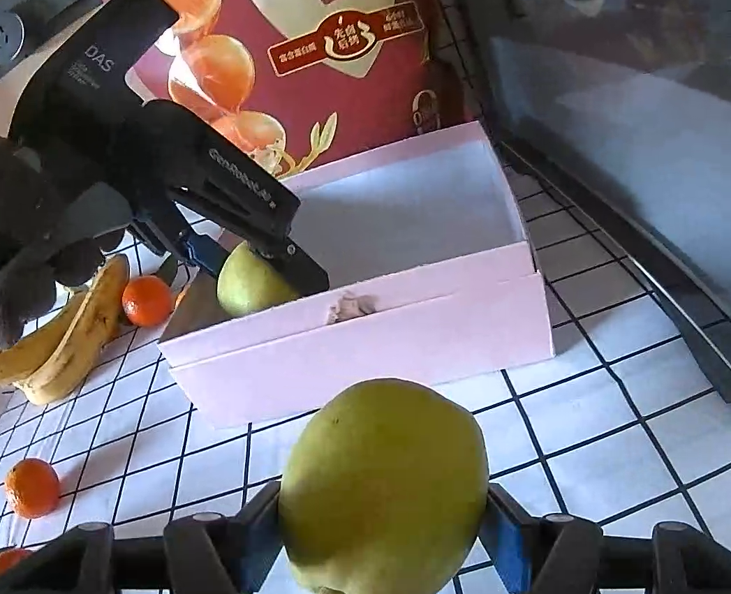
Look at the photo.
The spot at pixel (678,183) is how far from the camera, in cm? 18.0 centimeters
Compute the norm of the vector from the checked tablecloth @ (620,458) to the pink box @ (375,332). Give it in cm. 12.1 centimeters
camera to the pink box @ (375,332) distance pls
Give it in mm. 240 millimeters
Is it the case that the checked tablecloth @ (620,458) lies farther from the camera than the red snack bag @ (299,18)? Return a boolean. false
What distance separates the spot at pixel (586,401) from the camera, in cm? 20.9 centimeters
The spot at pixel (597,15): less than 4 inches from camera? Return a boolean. false
